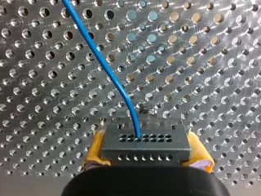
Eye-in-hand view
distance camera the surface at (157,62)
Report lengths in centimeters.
Around 24.6 centimeters.
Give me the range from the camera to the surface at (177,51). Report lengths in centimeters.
Around 24.0 centimeters.
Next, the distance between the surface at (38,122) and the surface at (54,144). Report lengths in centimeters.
Around 3.3 centimeters.
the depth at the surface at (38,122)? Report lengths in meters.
Around 0.283 meters.
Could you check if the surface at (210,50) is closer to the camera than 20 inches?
Yes.
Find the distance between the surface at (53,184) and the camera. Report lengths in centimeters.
Around 31.9 centimeters.
